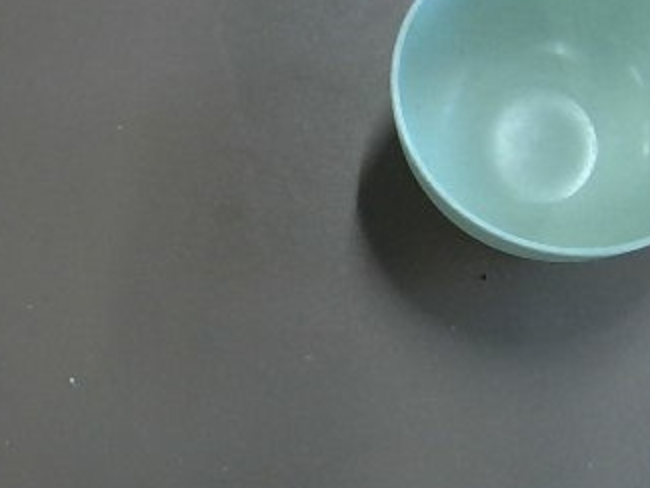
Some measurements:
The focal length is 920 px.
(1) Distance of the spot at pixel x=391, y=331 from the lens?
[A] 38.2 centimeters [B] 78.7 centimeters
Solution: [A] 38.2 centimeters
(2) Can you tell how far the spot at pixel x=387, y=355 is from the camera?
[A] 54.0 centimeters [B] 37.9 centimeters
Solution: [B] 37.9 centimeters
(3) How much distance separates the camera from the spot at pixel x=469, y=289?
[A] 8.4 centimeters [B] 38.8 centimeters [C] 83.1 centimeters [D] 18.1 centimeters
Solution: [B] 38.8 centimeters
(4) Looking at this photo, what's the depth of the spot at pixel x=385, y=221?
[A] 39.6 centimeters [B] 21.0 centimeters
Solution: [A] 39.6 centimeters
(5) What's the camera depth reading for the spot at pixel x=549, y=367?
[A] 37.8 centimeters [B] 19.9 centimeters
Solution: [A] 37.8 centimeters
